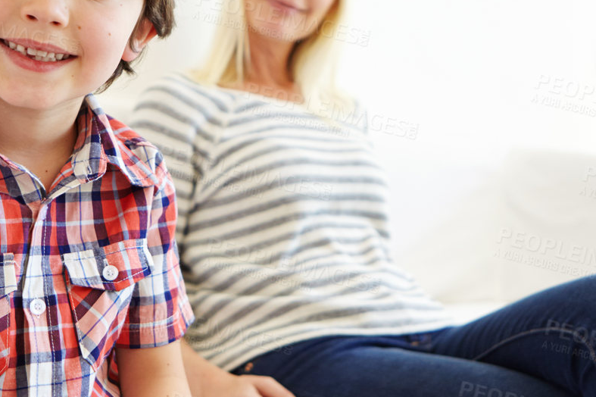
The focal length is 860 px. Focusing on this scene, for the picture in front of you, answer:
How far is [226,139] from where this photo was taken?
3.98 feet

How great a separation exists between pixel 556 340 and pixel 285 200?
0.40 m

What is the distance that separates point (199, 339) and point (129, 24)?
0.56m

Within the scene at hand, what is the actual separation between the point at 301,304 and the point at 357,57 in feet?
2.83

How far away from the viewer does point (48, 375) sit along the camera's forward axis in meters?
0.68

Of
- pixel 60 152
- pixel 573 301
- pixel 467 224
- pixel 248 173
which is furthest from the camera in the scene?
pixel 467 224

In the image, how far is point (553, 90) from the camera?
2240mm

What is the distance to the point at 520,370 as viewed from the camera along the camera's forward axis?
106 centimetres

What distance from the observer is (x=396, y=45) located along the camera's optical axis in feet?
6.28

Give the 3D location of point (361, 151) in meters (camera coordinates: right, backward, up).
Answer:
(0.10, -1.33, 0.07)

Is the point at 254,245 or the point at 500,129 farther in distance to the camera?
the point at 500,129

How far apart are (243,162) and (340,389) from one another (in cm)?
35

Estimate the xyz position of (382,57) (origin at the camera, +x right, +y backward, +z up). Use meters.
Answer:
(0.18, -1.90, 0.31)

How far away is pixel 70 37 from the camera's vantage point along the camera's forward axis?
2.20 ft

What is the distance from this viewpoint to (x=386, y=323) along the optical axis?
1154 mm

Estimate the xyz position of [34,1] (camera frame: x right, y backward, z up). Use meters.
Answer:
(-0.20, -0.65, 0.15)

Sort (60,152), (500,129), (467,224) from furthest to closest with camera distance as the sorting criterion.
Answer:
(500,129), (467,224), (60,152)

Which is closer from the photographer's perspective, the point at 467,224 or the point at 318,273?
the point at 318,273

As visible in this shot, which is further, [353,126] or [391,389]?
[353,126]

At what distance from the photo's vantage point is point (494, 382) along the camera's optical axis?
1005mm

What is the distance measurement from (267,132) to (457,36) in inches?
36.1

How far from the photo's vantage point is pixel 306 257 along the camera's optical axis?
46.3 inches

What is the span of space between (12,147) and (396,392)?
526 mm
